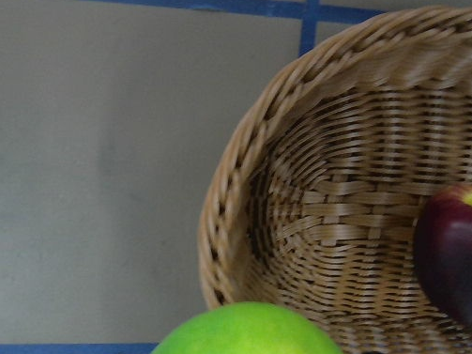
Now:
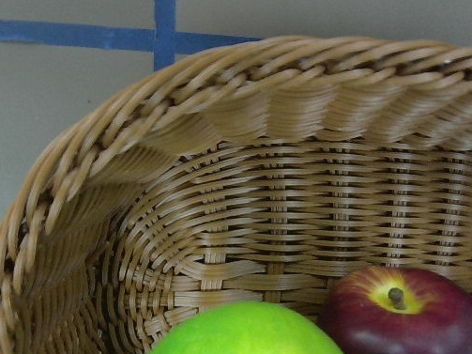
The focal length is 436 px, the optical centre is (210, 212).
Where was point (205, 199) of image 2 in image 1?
[335, 132]
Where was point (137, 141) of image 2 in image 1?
[329, 77]
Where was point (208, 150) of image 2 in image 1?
[341, 95]
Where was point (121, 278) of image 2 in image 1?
[270, 192]
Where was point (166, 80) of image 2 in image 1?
[352, 35]
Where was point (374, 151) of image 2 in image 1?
[461, 98]
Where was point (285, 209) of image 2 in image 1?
[393, 141]
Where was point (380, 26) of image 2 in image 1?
[468, 2]
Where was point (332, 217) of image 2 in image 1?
[427, 148]
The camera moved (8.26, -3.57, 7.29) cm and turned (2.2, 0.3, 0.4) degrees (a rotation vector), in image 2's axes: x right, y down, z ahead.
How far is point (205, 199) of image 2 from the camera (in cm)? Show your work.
In image 1: (335, 132)
Lens distortion: small
With the camera's turn undone = (335, 132) rotated by (-2.2, -0.3, -0.4) degrees = (331, 148)
Parallax in x = 331 - 205 = 126 px
Pixels from centre = 331 - 210 = 121 px
Depth = (focal length * move right - pixels from centre * move ahead) / parallax = (436 * 8.26 - 121 * 7.29) / 126 = (3601.36 - 882.09) / 126 = 2719.27 / 126 = 21.6 cm
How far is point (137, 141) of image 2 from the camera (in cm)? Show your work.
In image 1: (329, 77)
Lens distortion: small
With the camera's turn undone = (329, 77) rotated by (-2.2, -0.3, -0.4) degrees = (324, 95)
Parallax in x = 324 - 137 = 187 px
Pixels from centre = 324 - 210 = 114 px
Depth = (focal length * move right - pixels from centre * move ahead) / parallax = (436 * 8.26 - 114 * 7.29) / 187 = (3601.36 - 831.06) / 187 = 2770.3 / 187 = 14.8 cm
